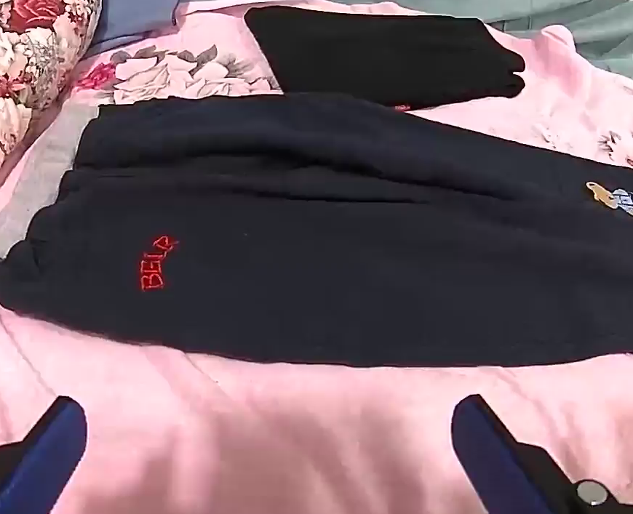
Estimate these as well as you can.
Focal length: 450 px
I want to know how far the spot at (590, 126) is from the spot at (268, 154). (in inches) Reply in plain English.
Answer:
Around 16.5 inches.
For this image, determine the depth of the spot at (248, 43). (in inches) Reply in plain English.
Answer:
The spot at (248, 43) sits about 19.4 inches away.
What is the Euclidean distance between the spot at (463, 481) and the spot at (510, 182) (inches)? Reply in plain English.
Answer:
Around 9.6 inches.
How far apart, point to point, are the spot at (444, 222) and the spot at (293, 54) (inches)? Reply in plain English.
Answer:
The distance is about 10.2 inches.
Looking at this photo, what's the depth of the spot at (510, 182) (inches)? Reply in plain English.
Answer:
That's 13.6 inches.
How far does the camera sit from the spot at (293, 54) (inches)? Reply in plain English.
Answer:
17.6 inches or so.
Depth check: is the spot at (590, 126) in front of the spot at (444, 222) from the camera's point of view? Yes or no?
Answer:
No
